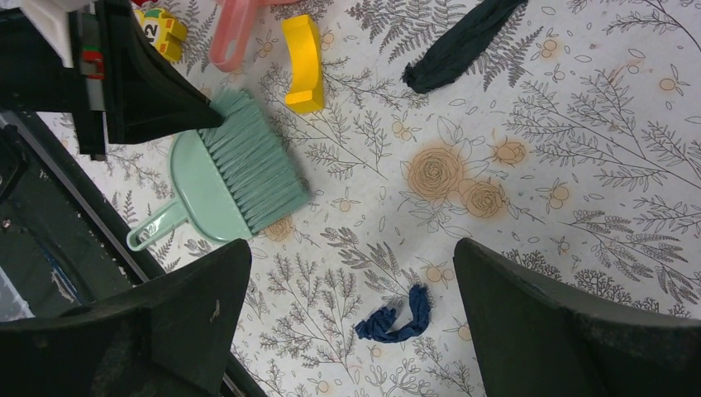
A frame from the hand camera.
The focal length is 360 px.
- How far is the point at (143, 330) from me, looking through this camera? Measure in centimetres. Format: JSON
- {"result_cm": 7.5}
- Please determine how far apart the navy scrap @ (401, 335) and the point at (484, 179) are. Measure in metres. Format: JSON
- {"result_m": 0.131}
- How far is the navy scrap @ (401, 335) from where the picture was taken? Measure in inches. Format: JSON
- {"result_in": 10.4}
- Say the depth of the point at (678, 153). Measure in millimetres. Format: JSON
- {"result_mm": 232}
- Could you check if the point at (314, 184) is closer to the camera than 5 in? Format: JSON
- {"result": false}
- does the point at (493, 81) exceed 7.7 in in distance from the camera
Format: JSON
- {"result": true}
